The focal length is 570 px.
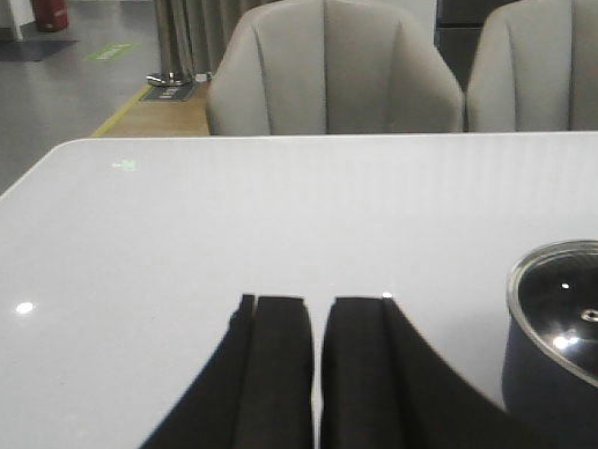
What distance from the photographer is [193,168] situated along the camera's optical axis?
2.549ft

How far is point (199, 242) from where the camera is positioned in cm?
61.1

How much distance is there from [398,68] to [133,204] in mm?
637

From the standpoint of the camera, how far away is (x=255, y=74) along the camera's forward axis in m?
1.103

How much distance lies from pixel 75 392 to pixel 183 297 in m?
0.127

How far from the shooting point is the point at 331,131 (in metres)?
1.189

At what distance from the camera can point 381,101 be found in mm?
1135

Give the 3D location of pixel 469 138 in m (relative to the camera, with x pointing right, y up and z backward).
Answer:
(0.262, 0.133, -0.864)

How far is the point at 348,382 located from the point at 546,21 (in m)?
1.226

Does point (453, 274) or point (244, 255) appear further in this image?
point (244, 255)

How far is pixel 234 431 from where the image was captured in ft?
0.243

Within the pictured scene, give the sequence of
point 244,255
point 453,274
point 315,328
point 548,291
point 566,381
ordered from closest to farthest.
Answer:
point 566,381 < point 548,291 < point 315,328 < point 453,274 < point 244,255

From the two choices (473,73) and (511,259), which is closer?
(511,259)

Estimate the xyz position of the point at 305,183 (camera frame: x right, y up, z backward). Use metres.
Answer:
(0.009, 0.054, -0.736)

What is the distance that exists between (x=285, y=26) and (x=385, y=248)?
2.259 feet

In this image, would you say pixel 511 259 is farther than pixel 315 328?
Yes

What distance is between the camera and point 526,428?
2.78 inches

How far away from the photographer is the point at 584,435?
30.7 centimetres

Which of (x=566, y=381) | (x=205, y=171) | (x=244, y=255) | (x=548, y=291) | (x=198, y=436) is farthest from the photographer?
(x=205, y=171)

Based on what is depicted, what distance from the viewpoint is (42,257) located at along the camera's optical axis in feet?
1.928

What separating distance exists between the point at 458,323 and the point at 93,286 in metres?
0.334

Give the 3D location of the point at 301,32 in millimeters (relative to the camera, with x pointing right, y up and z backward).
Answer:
(5, 386, -1132)

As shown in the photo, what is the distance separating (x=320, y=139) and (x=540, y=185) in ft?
1.072
